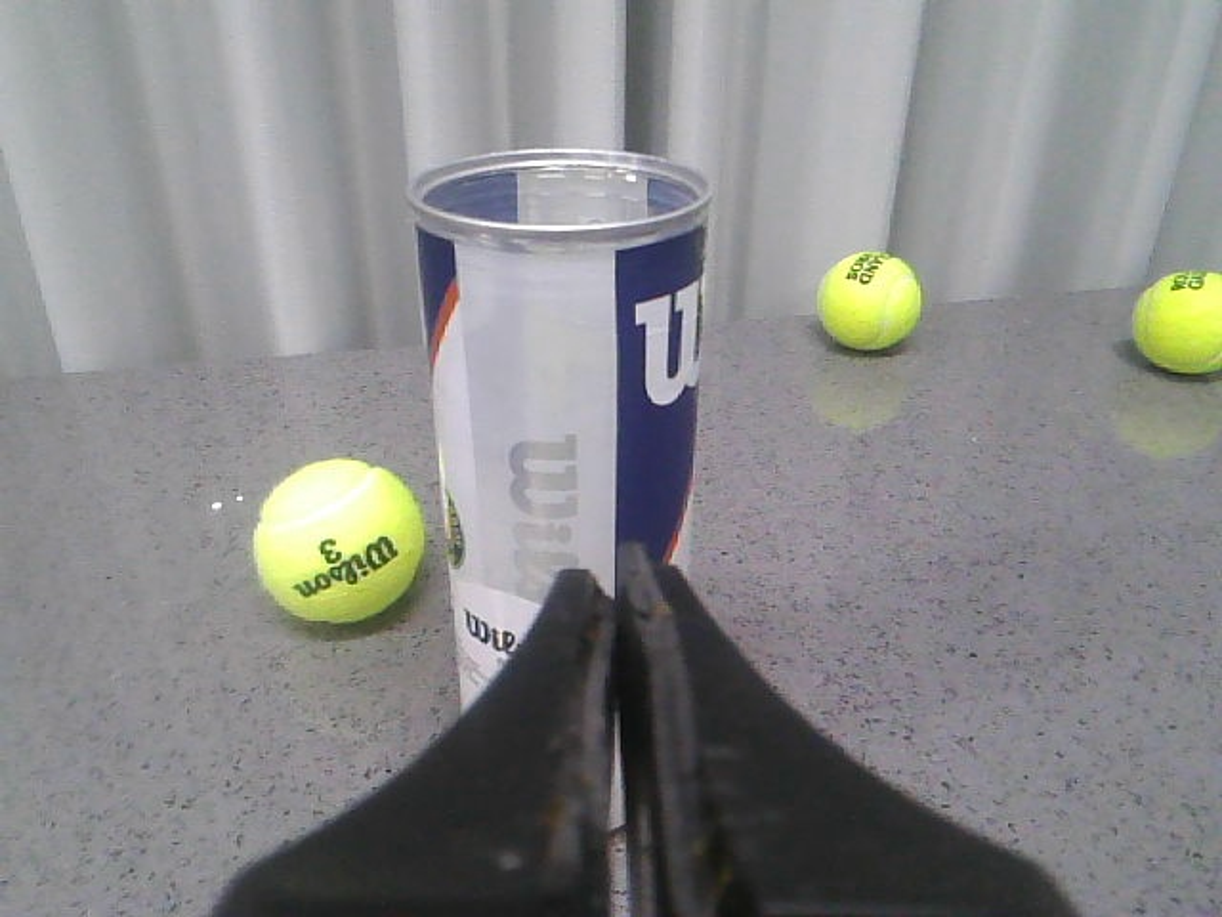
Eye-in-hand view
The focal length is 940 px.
* **the tennis ball at <340, 524> range from camera:** 14.4 in
* **width of the tennis ball at <340, 524> in scene:** 2.6 in
